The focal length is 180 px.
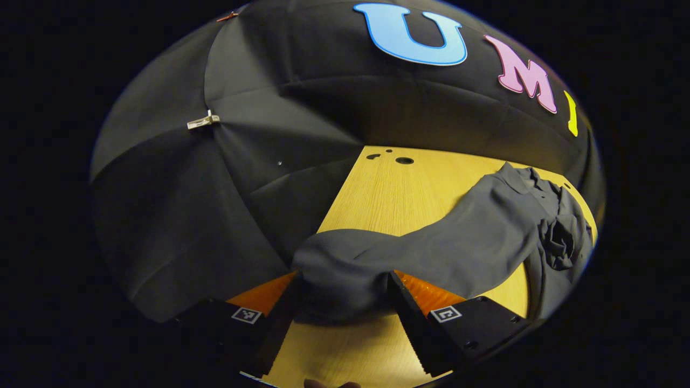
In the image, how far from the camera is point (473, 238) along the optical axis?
198 mm

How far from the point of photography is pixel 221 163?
0.408m

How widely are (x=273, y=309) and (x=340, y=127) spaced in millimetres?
584

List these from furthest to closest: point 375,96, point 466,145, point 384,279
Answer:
point 466,145, point 375,96, point 384,279

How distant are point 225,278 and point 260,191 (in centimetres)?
35.1

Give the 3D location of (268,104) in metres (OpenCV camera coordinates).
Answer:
(-0.238, -0.330, 0.431)

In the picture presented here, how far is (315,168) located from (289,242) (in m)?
0.328

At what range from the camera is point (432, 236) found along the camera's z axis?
8.42 inches

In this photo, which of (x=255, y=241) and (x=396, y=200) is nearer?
(x=396, y=200)

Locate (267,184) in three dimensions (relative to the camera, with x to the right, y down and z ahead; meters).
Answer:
(-0.251, -0.048, 0.524)

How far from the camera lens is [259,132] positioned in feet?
1.482

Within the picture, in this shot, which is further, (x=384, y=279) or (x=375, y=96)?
(x=375, y=96)

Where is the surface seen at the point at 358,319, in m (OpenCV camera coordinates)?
(0.014, 0.136, 0.129)

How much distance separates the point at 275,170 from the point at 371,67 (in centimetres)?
46.8

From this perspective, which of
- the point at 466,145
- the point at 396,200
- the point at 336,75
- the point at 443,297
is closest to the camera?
the point at 443,297

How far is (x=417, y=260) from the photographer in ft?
0.589

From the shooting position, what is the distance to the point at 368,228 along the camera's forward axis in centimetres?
25.5

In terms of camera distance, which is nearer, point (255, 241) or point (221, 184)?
point (221, 184)

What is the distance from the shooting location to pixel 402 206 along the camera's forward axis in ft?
0.957

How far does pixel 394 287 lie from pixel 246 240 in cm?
50.1

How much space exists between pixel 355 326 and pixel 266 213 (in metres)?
0.500

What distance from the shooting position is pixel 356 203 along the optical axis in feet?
1.039

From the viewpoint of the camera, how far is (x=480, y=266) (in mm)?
152
